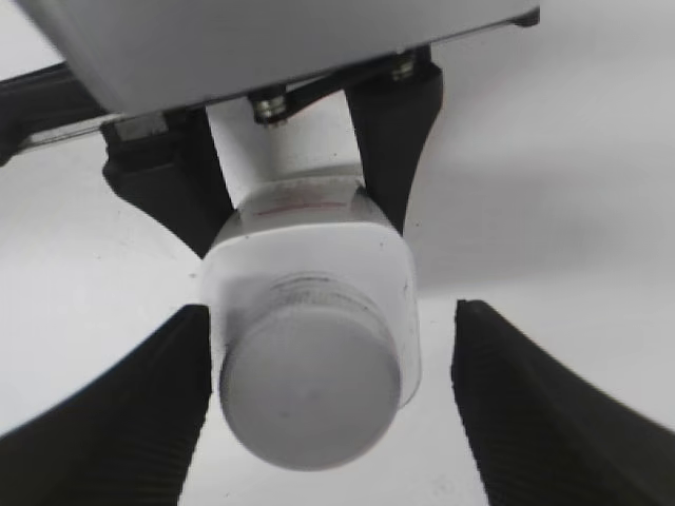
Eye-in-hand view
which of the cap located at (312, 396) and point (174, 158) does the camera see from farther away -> point (174, 158)
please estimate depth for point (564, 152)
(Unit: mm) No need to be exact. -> about 221 mm
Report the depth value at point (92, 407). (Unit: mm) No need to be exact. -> about 78 mm
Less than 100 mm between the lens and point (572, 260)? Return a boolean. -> false
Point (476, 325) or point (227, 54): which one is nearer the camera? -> point (227, 54)
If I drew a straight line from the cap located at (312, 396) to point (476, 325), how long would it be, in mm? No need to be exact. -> about 36 mm
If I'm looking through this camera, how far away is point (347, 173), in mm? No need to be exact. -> about 221 mm
